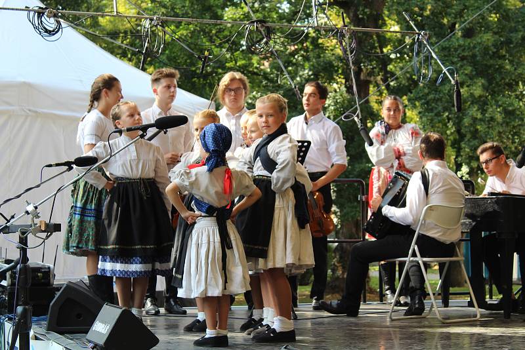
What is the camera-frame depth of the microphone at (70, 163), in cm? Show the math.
Edge pixels: (45, 164), (96, 163)
Real span parallel to the image plane ≈ 26.8 cm
Span in the image = √((96 - 45)² + (164 - 163)²) = 51 px
Focal length ≈ 1460 px
Distance = focal length · real span / span in the image = 1460 · 26.8 / 51 = 767.2 cm
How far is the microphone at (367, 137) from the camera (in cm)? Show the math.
Edge pixels: (361, 126), (372, 145)
Real span parallel to the image plane ≈ 18.6 cm
Span in the image = √((372 - 361)² + (145 - 126)²) = 22 px
Distance = focal length · real span / span in the image = 1460 · 18.6 / 22 = 1234.4 cm
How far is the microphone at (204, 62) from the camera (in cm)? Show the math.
Edge pixels: (206, 49), (202, 74)
Real span parallel to the image plane ≈ 23.2 cm
Span in the image = √((206 - 202)² + (74 - 49)²) = 25 px
Distance = focal length · real span / span in the image = 1460 · 23.2 / 25 = 1354.9 cm
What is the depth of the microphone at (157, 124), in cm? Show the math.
Edge pixels: (125, 130), (188, 118)
Real span parallel to the image plane ≈ 33.4 cm
Span in the image = √((188 - 125)² + (130 - 118)²) = 64 px
Distance = focal length · real span / span in the image = 1460 · 33.4 / 64 = 761.9 cm
